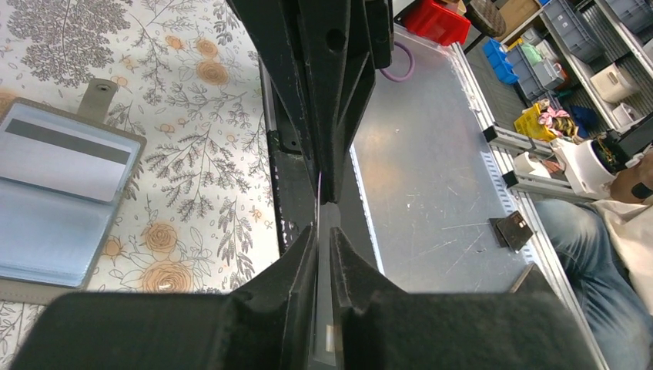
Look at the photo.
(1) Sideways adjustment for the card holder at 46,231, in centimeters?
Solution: 20.9 to the left
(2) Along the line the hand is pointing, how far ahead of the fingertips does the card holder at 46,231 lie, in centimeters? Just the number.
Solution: 5.1
